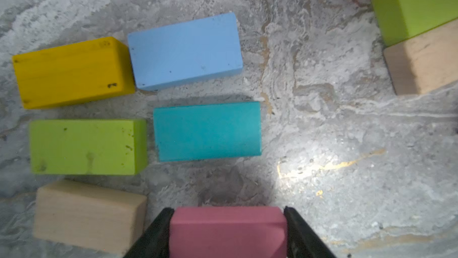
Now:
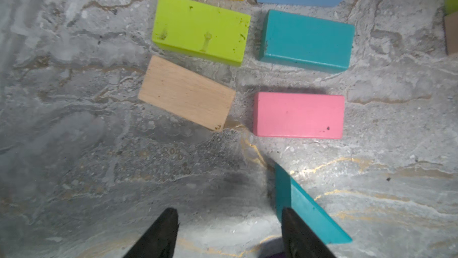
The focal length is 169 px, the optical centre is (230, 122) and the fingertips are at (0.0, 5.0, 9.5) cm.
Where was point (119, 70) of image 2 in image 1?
[22, 197]
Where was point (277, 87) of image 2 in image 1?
[194, 179]
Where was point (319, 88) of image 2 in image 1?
[243, 169]
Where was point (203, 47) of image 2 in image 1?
[88, 169]
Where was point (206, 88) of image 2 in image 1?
[103, 212]
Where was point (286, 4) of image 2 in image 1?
[184, 84]
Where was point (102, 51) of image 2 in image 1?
[2, 181]
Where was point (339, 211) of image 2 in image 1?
out of view
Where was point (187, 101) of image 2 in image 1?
[85, 230]
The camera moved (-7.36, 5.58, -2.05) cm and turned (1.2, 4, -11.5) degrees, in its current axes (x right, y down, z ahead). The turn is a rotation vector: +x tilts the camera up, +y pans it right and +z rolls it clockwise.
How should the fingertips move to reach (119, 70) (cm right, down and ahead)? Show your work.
Match in image 1: (22, 197)
Lens distortion: small
Without the rotation = (22, 197) rotated by (-1.2, -4, 11.5) degrees = (-25, 160)
Shift in x = -25 - 119 = -144 px
Pixels from centre = -25 - 230 = -255 px
Depth = (focal length * move right - pixels from centre * move ahead) / shift = (169 * (-7.36) - (-255) * (-2.05)) / (-144) = (-1243.84 - 522.75) / (-144) = -1766.59 / (-144) = 12.3 cm
Right of the camera ~ -8.1 cm
Down from the camera ~ -3.5 cm
Offset = (right, down, depth) - fingertips = (-8.1, -3.5, 12.3) - (0.0, 5.0, 9.5) = (-8.1, -8.5, 2.8) cm
Would closing now pinch that exact spot? no
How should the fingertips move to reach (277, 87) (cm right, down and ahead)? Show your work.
Match in image 1: (194, 179)
Lens distortion: small
Without the rotation = (194, 179) rotated by (-1.2, -4, 11.5) degrees = (170, 174)
Shift in x = 170 - 277 = -107 px
Pixels from centre = 170 - 230 = -60 px
Depth = (focal length * move right - pixels from centre * move ahead) / shift = (169 * (-7.36) - (-60) * (-2.05)) / (-107) = (-1243.84 - 123) / (-107) = -1366.84 / (-107) = 12.8 cm
Right of the camera ~ 3.6 cm
Down from the camera ~ -2.4 cm
Offset = (right, down, depth) - fingertips = (3.6, -2.4, 12.8) - (0.0, 5.0, 9.5) = (3.6, -7.4, 3.3) cm
Would closing now pinch that exact spot? no
